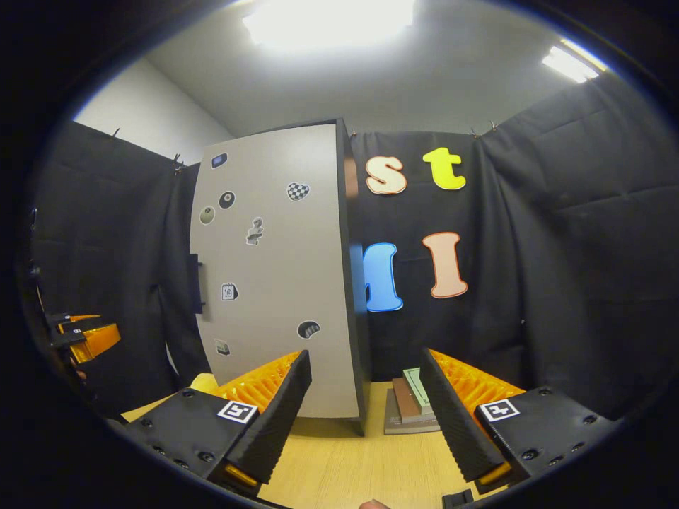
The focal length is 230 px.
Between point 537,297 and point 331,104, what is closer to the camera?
point 537,297

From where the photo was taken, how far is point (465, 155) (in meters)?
0.888

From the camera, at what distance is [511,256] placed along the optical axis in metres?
0.739

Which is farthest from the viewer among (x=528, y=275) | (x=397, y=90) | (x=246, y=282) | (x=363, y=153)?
(x=397, y=90)

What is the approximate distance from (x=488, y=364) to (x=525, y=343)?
20.1 cm

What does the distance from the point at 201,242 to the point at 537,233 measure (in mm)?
1137

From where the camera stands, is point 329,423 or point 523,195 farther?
point 523,195

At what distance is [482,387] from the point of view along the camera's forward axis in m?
0.079

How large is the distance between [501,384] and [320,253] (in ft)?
1.329

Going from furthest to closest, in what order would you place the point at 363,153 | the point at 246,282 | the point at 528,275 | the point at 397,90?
the point at 397,90 → the point at 363,153 → the point at 528,275 → the point at 246,282

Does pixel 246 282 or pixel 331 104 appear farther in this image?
pixel 331 104

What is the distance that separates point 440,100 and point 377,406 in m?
2.572

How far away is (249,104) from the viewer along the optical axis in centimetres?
165.9

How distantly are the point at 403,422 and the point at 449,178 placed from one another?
1.078 m

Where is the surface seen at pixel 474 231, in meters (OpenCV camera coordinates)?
(0.592, -0.120, 0.860)

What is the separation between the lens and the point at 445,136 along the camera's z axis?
91.5 cm

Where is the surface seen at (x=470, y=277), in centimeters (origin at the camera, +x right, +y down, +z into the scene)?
(56.7, 11.2, 85.5)

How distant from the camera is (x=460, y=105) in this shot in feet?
4.895

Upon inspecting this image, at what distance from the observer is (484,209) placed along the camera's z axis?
2.706 ft

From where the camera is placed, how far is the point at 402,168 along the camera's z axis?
91.3 centimetres

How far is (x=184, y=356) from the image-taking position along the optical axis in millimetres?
831

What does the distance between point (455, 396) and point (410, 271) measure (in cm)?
83.2

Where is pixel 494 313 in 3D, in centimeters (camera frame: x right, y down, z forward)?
(63.7, 27.9, 74.3)
